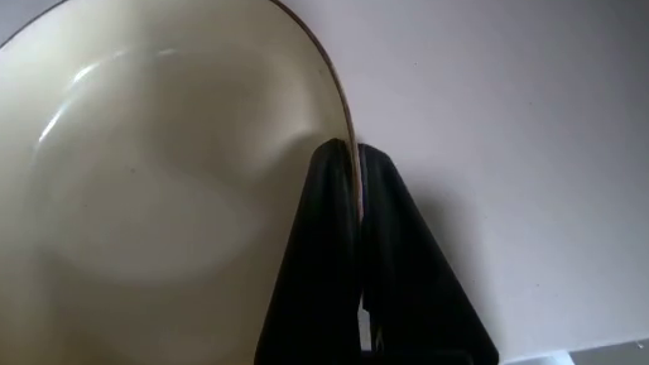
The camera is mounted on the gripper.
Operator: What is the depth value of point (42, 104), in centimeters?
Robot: 17 centimeters
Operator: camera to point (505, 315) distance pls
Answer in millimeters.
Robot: 130 millimeters
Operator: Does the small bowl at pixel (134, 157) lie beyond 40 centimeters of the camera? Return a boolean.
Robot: false
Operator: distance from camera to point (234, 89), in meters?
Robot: 0.16 meters
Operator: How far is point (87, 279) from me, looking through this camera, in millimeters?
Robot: 163 millimeters
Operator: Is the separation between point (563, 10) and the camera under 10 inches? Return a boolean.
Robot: true
